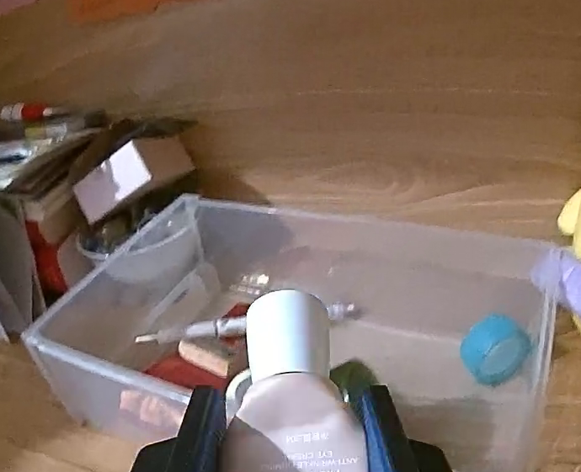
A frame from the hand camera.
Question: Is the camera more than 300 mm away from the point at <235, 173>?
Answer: Yep

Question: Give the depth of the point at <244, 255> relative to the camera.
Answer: Around 377 mm

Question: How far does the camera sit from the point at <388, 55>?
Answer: Around 347 mm

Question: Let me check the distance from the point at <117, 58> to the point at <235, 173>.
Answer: Around 143 mm

